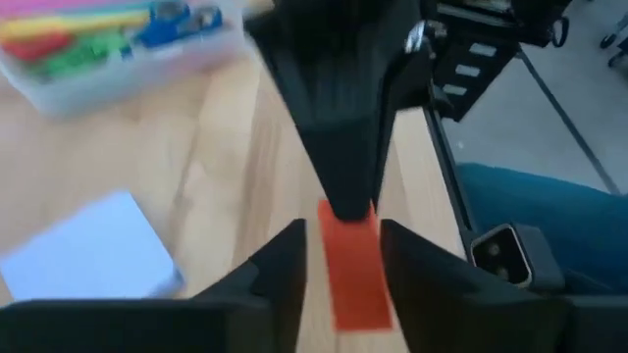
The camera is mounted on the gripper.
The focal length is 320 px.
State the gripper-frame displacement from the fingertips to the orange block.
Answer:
right by 0.4 cm; down by 1.6 cm; back by 0.8 cm
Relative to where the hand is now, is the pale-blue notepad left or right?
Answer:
left
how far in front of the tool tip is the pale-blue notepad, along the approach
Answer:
6.2 cm
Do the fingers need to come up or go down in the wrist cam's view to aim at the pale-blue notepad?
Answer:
down
